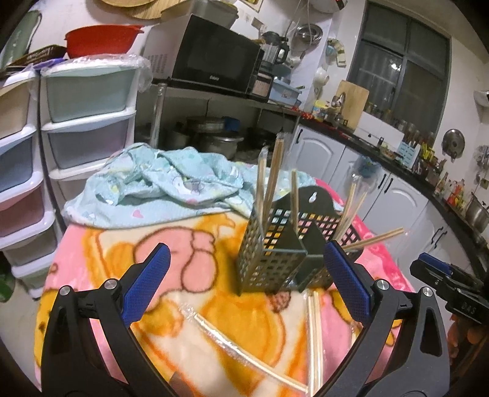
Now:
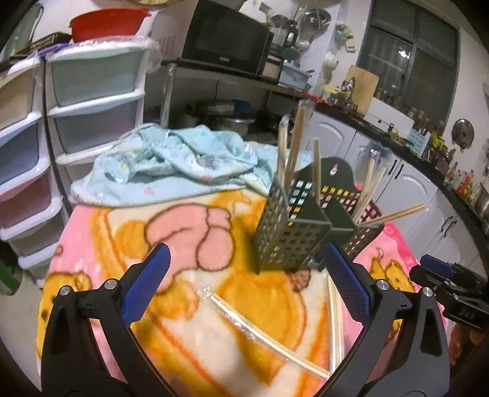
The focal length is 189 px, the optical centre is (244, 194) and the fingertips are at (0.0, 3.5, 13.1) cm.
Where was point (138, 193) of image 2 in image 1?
[127, 215]
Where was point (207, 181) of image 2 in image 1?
[193, 205]
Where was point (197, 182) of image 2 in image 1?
[184, 205]
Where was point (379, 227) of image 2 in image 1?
[358, 251]
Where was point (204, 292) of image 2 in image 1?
[188, 312]
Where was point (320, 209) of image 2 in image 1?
[298, 237]
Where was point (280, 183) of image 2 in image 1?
[258, 213]
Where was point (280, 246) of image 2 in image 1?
[258, 271]
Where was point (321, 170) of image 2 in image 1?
[299, 200]
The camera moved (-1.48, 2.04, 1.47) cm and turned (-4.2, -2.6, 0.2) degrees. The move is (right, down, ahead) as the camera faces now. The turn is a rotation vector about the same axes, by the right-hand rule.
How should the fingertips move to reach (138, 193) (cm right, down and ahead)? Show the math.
Same point in image 1: (127, 215)
Lens distortion: too large to triangulate
Depth by eye ≈ 30.3 cm
Right of the camera ≈ -19.1 cm
Down from the camera ≈ -0.2 cm
Offset = (right, down, depth) − fingertips = (-19.1, -0.2, 30.3) − (0.0, 3.5, 13.1) = (-19.1, -3.7, 17.2) cm
Would closing now pinch that exact spot? no
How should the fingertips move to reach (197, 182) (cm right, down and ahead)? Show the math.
Same point in image 1: (184, 205)
Lens distortion: small
Corrected for the turn = (184, 205) rotated by (4.2, 2.6, -0.2) degrees = (193, 191)
Shift in y = 191 − 182 = 9 px, too small to triangulate
Depth by eye ≈ 37.1 cm
Right of the camera = (x − centre x) × depth / focal length = (197 − 244) × 37.1 / 189 = -9.2 cm
Down from the camera = (y − centre y) × depth / focal length = (182 − 194) × 37.1 / 189 = -2.4 cm
Offset = (right, down, depth) − fingertips = (-9.2, -2.4, 37.1) − (0.0, 3.5, 13.1) = (-9.2, -5.9, 24.0) cm
Would closing now pinch that exact spot? no
